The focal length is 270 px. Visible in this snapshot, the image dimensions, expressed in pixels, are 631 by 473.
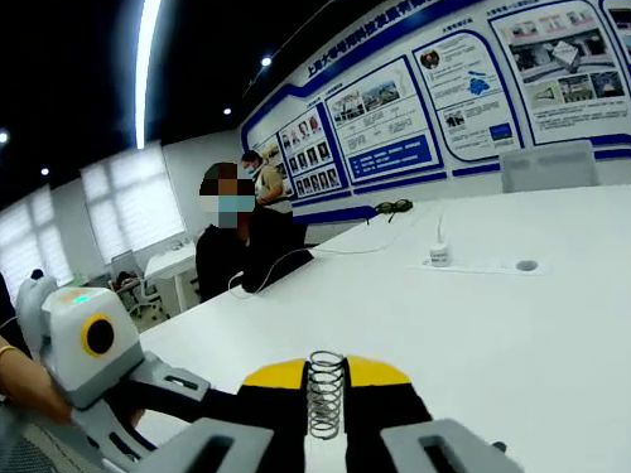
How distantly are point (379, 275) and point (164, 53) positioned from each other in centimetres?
320.7

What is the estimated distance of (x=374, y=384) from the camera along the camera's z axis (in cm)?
8.0

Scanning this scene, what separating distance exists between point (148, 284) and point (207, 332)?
3.251m

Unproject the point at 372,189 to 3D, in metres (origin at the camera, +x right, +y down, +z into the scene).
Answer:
(0.629, -0.514, 2.841)

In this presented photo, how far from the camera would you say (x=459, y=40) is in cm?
141.7

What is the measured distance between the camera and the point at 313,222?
3.982 metres

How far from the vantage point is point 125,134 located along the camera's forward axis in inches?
133.37

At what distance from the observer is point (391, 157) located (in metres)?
2.466

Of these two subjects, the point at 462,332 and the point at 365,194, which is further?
the point at 365,194

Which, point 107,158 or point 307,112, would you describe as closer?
point 307,112

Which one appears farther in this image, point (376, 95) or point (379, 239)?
point (376, 95)

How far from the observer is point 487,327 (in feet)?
0.856

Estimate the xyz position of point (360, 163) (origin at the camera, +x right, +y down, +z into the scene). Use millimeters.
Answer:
(489, -807, 2816)

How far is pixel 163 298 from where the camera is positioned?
2445mm

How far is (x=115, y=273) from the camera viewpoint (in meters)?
3.310

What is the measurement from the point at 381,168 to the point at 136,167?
13.002 feet

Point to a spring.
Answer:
(326, 394)

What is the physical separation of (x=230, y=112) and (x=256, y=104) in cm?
54.8
